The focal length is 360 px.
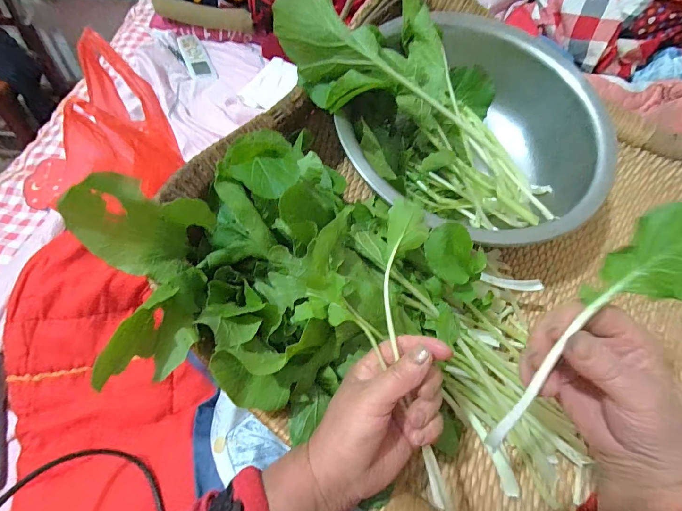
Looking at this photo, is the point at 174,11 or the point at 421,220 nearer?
the point at 421,220

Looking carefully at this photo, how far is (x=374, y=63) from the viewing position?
369 millimetres

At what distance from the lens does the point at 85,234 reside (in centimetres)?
24.7

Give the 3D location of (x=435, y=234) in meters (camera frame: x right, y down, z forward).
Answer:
(0.083, -0.019, 0.320)

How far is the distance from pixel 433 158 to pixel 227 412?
1.103ft

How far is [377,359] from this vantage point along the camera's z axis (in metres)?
0.275

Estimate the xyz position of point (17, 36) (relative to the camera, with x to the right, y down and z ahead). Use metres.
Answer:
(-1.077, -0.732, 1.212)

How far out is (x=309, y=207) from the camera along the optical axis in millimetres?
315

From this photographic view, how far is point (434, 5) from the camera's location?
49.0 cm

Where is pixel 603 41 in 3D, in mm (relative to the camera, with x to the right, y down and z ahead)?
(502, -410, 696)

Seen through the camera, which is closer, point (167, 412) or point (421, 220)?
point (421, 220)

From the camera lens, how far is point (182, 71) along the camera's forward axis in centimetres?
78.1

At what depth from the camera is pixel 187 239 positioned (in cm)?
29.7

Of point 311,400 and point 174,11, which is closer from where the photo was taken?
point 311,400

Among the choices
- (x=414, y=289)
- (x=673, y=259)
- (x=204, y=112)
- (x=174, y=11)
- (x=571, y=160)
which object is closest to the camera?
(x=673, y=259)

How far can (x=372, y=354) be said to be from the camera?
11.00 inches

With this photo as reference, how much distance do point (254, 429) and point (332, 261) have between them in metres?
0.154

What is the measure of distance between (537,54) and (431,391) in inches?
17.97

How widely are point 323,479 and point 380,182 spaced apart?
26.5 cm

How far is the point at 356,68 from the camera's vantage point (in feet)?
1.246

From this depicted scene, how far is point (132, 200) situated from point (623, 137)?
2.045ft

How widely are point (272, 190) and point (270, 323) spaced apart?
0.351ft

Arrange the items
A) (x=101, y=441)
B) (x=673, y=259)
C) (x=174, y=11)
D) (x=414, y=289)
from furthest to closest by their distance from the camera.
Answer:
1. (x=174, y=11)
2. (x=101, y=441)
3. (x=414, y=289)
4. (x=673, y=259)
